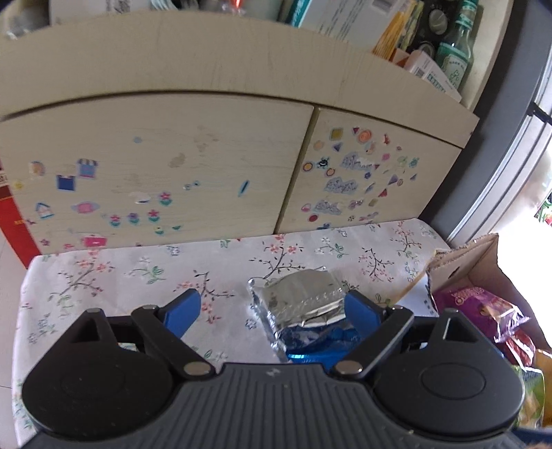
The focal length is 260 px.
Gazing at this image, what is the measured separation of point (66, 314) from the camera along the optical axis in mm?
157

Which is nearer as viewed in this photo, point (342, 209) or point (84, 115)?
point (84, 115)

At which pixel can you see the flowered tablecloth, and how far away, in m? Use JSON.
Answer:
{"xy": [138, 276], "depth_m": 0.207}

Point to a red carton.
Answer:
[17, 225]

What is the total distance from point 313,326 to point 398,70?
0.229 m

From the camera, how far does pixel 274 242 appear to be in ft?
0.902

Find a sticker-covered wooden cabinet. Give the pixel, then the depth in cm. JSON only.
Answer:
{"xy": [173, 155], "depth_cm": 17.6}

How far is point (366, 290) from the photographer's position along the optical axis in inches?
9.91

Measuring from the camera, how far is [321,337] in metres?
0.172

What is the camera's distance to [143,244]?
8.99 inches

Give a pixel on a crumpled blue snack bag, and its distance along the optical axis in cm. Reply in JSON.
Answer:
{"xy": [311, 337], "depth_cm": 17.2}

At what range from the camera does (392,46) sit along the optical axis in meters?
0.184

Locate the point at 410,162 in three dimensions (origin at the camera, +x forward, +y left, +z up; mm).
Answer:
(271, -165, 84)

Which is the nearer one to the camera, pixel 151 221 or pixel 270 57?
pixel 270 57

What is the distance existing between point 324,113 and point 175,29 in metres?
0.130

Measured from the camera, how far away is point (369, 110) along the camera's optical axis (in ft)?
0.660

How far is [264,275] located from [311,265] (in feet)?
0.177

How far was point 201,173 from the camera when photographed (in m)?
0.197

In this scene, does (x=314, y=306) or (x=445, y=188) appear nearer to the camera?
(x=314, y=306)

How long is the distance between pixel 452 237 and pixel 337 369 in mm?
455

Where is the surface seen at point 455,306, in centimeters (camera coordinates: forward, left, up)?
(20.3, -18.3, -7.5)
